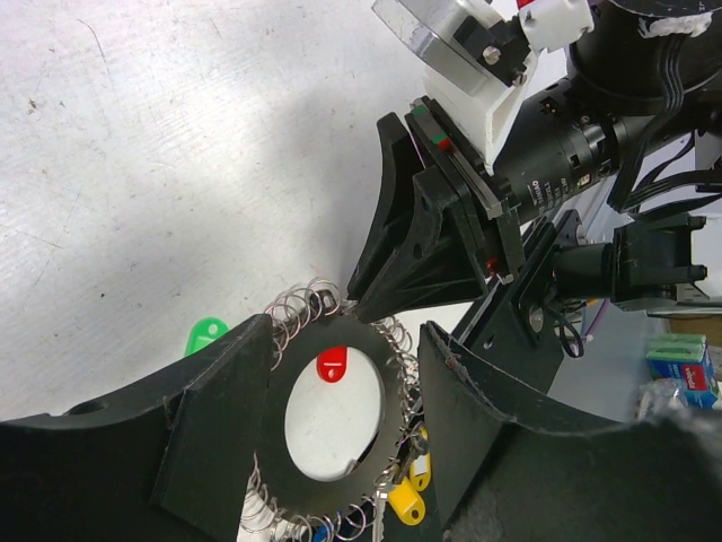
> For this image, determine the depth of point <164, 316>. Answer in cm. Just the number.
22.6
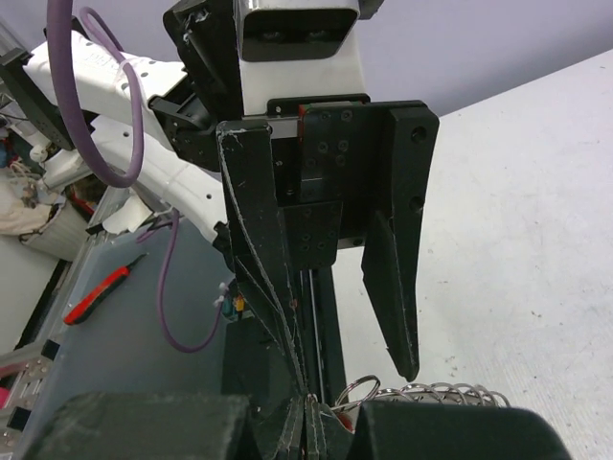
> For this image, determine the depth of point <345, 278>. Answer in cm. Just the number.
50.9
